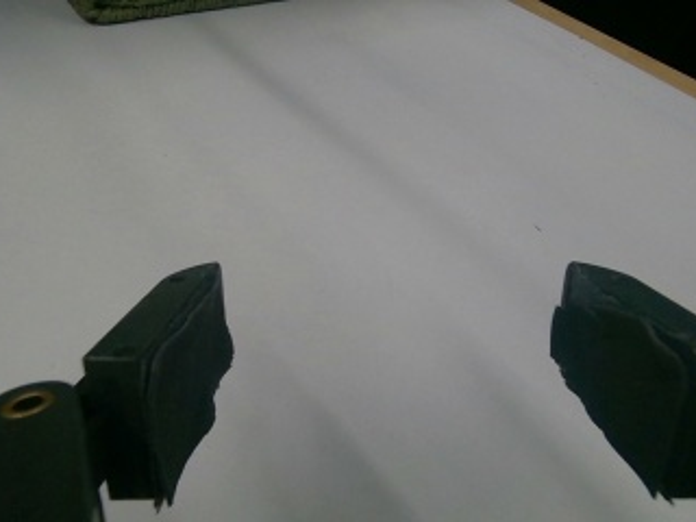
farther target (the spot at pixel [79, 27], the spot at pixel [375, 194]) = The spot at pixel [79, 27]
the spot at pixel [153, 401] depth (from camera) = 6.5 centimeters
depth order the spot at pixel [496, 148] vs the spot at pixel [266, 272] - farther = The spot at pixel [496, 148]
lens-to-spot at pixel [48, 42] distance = 26.1 centimeters
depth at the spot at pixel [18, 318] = 15.0 centimeters
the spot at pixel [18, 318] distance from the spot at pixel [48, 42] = 18.8 centimeters
